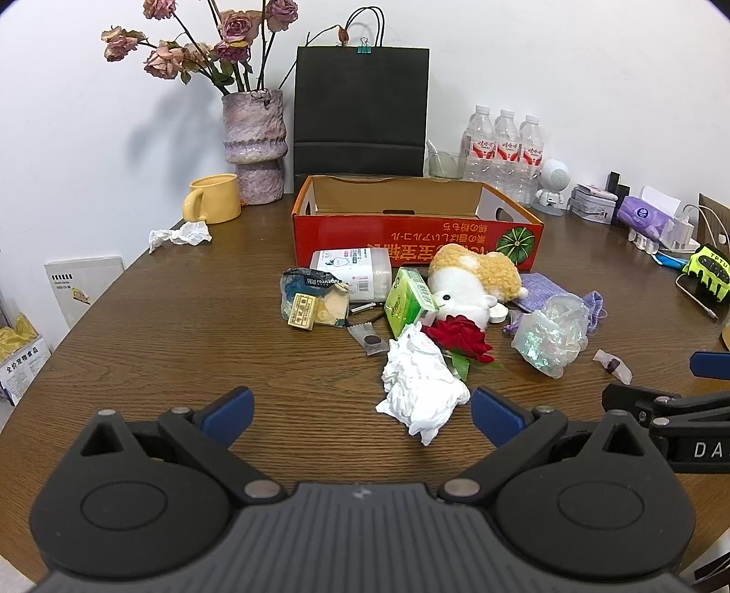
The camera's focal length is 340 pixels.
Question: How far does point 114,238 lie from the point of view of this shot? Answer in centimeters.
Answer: Roughly 80.6cm from the viewpoint.

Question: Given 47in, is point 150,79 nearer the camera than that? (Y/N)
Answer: Y.

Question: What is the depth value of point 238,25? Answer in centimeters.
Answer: Its depth is about 38.3cm.

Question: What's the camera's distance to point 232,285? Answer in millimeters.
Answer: About 394mm.

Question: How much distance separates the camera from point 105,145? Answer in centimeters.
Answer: The depth is 65.3cm.

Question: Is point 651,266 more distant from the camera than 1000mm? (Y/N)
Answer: N.

